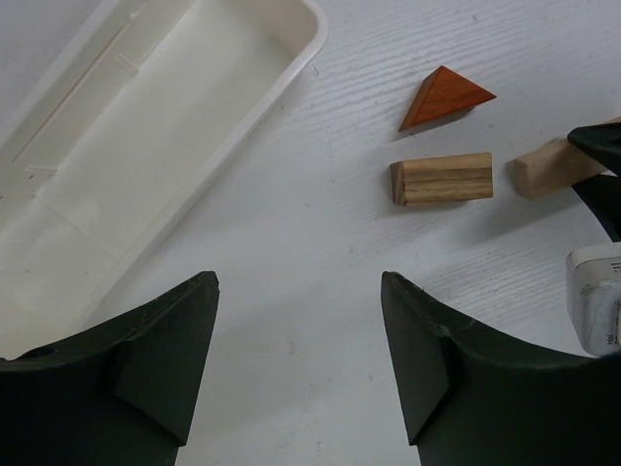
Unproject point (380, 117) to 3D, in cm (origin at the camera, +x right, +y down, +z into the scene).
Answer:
(4.9, -8.0, 27.2)

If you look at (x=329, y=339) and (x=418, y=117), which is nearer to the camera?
(x=418, y=117)

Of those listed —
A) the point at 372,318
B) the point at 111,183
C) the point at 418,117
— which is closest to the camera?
the point at 418,117

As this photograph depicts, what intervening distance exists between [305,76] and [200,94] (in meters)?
0.072

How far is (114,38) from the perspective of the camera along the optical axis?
0.214 m

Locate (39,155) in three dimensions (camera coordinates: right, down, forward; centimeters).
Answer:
(-16.4, -4.7, 23.4)

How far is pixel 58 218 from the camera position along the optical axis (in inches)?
10.46

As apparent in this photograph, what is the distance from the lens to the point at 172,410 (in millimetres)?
102

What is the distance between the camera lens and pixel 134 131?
261mm

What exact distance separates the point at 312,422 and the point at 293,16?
0.918ft

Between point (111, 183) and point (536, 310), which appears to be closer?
point (111, 183)

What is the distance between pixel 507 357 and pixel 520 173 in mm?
242

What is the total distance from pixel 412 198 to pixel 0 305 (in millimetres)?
286

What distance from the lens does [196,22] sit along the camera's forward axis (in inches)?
10.04

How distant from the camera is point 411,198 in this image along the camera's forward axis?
0.821ft

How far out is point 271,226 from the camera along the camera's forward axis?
0.908 ft

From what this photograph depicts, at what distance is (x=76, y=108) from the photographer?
9.10 inches

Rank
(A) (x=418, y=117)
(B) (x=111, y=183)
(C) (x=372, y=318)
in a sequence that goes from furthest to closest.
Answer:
(C) (x=372, y=318)
(B) (x=111, y=183)
(A) (x=418, y=117)

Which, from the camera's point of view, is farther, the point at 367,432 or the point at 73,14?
the point at 367,432

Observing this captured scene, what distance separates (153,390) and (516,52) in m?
0.305

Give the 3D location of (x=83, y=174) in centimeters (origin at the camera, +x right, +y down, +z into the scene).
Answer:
(-15.4, -4.0, 26.3)

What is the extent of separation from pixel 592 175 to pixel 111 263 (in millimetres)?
342

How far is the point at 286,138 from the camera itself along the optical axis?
27.0 centimetres
